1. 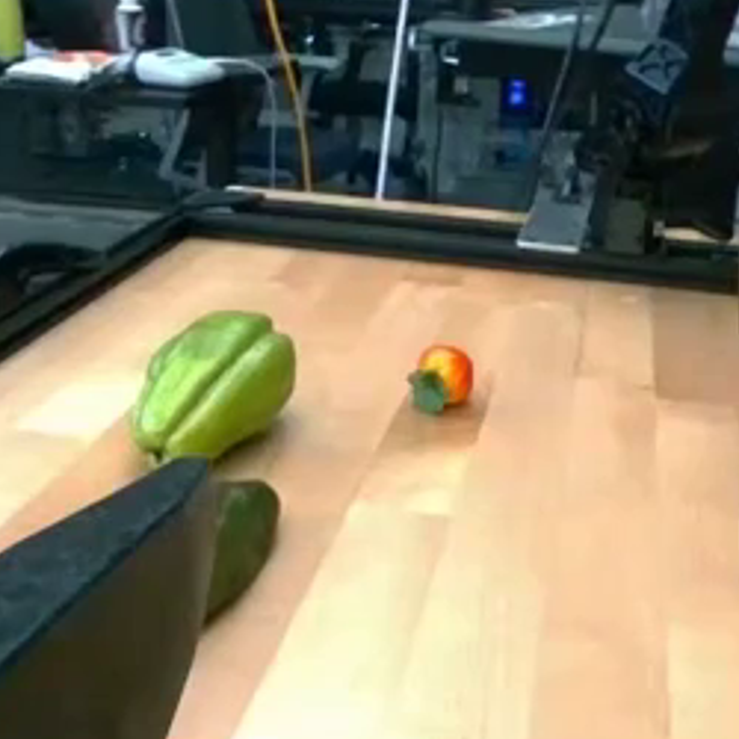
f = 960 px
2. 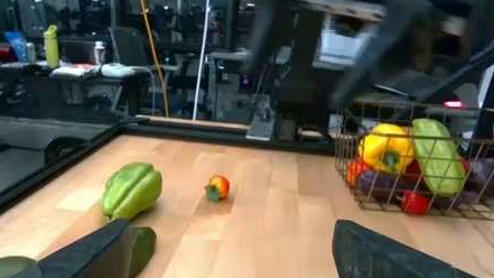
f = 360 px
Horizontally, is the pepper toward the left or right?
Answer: Right
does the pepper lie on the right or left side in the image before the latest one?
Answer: Left
